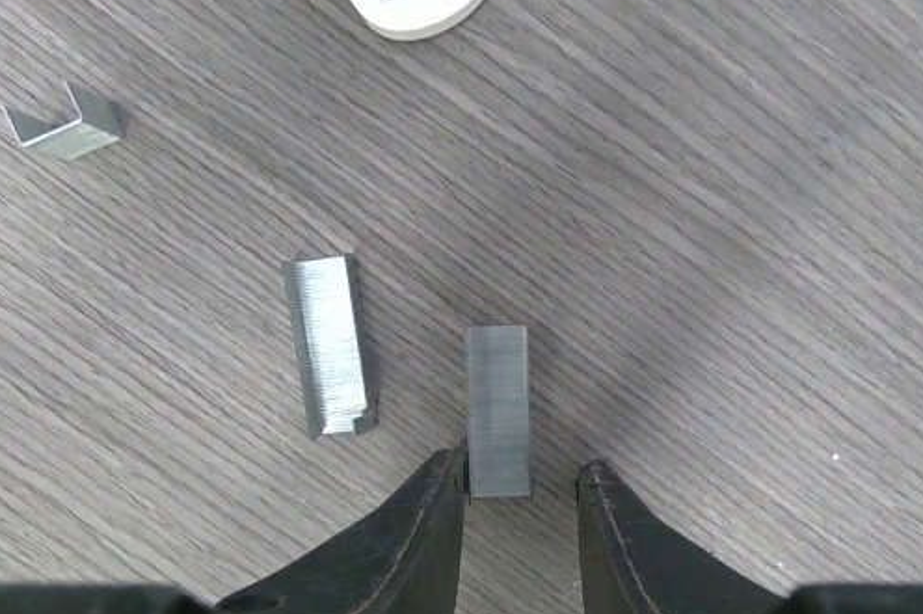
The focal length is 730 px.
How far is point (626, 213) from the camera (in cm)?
14.7
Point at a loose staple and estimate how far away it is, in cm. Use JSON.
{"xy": [66, 129], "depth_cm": 13.1}
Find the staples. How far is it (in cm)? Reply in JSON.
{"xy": [497, 410], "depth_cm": 15.0}
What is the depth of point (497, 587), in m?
0.15
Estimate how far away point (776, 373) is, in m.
0.15
